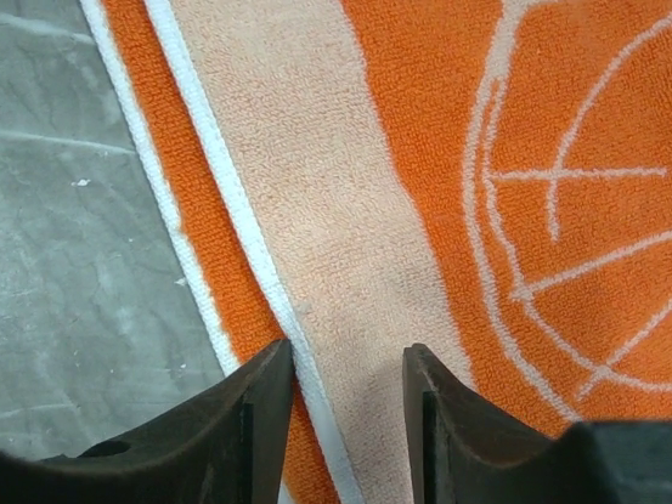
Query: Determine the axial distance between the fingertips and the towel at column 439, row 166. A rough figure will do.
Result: roughly 5cm
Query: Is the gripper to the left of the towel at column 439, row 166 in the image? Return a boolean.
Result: true
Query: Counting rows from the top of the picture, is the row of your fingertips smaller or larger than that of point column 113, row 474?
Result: smaller
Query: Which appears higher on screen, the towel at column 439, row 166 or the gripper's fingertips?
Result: the towel at column 439, row 166
